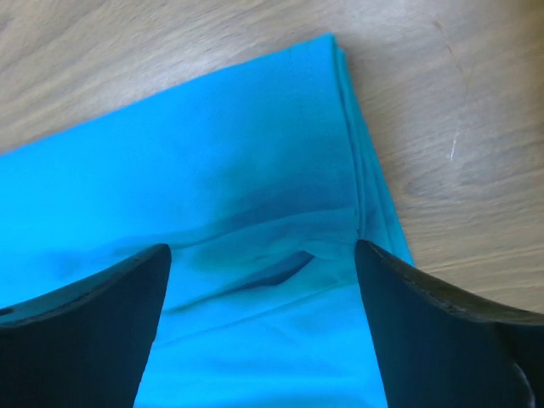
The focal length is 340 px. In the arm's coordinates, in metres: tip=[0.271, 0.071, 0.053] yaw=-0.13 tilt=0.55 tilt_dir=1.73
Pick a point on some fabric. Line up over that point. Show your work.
Fabric: pixel (244, 167)
Going straight down, the gripper lands at: (271, 228)
Error right in the image ≈ -0.014 m
Error up in the image ≈ 0.030 m
Image right, in the arm's axes = (cos(yaw), sin(yaw)) = (cos(-0.13), sin(-0.13)) = (0.992, -0.130)
Image up, in the arm's axes = (-sin(yaw), cos(yaw)) = (0.130, 0.992)
Move = error right × image right + error up × image up = -0.014 × (0.992, -0.130) + 0.030 × (0.130, 0.992) = (-0.010, 0.032) m
Target = tip + move = (0.271, 0.071) + (-0.010, 0.032) = (0.261, 0.103) m
Length of the move = √((-0.010)² + 0.032²) = 0.034 m
Lined up before moving (within 0.02 m)? 0.034 ≥ 0.02, so no
